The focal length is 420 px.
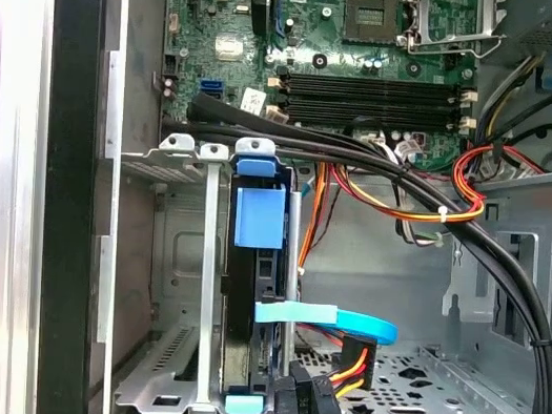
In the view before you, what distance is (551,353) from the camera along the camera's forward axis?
204 mm

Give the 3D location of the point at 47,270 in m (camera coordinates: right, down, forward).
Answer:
(-0.090, 0.025, 0.163)

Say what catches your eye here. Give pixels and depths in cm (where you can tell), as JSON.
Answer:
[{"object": "light blue data cable", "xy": [328, 322]}, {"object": "disk", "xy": [257, 286], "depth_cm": 18.7}]

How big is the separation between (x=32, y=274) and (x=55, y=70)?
228 millimetres

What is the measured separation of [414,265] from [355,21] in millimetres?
202

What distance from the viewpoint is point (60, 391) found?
162 millimetres

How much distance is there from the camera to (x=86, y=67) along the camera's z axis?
0.17m

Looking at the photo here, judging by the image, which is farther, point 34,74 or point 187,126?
point 34,74

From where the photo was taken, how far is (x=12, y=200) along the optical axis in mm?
334

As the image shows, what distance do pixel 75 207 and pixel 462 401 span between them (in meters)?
0.24

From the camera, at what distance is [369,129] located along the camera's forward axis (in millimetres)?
325

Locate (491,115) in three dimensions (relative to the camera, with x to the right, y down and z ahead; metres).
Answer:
(0.167, -0.071, 0.321)

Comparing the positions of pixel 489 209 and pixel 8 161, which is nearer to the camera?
pixel 489 209

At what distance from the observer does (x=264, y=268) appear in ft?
0.62

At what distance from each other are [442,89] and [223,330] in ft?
0.84

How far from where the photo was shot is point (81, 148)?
165 millimetres

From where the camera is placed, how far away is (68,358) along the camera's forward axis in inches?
6.40

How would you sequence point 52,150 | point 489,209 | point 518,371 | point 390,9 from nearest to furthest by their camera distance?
point 52,150 < point 518,371 < point 489,209 < point 390,9
